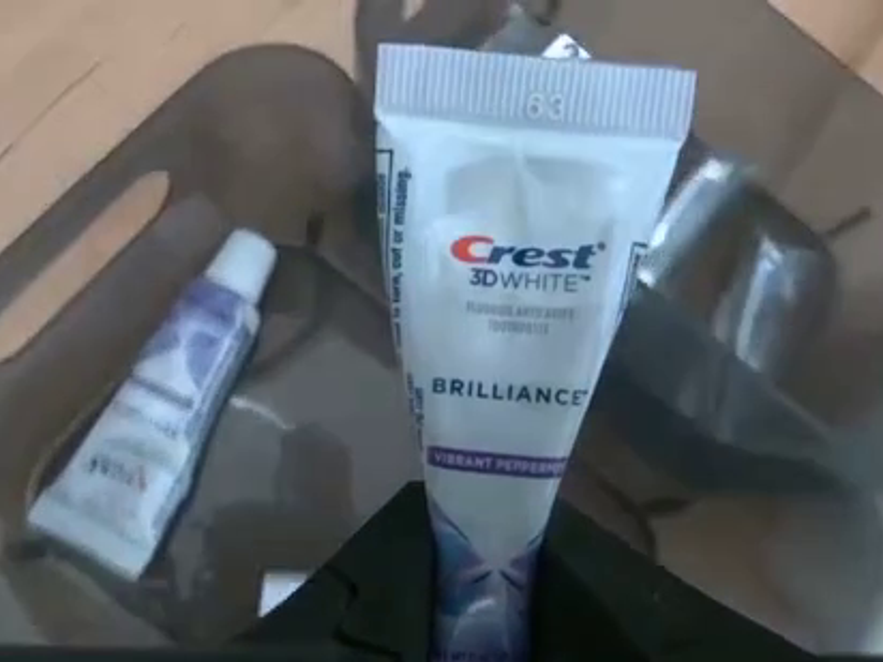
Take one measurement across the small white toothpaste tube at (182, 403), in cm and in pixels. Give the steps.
Physical size: about 8.8 cm
Edge pixels: (80, 550), (262, 291)
Apparent size = sqrt((262 - 80)^2 + (550 - 291)^2) = 317 px
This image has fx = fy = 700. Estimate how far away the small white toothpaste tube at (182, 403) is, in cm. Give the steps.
Depth = focal length * physical size / apparent size = 700 * 8.8 / 317 = 19.4 cm
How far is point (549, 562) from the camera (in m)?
0.079
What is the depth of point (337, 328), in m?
0.229
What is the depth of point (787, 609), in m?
0.181
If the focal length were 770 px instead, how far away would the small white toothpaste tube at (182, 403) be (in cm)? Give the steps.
Depth = focal length * physical size / apparent size = 770 * 8.8 / 317 = 21.4 cm
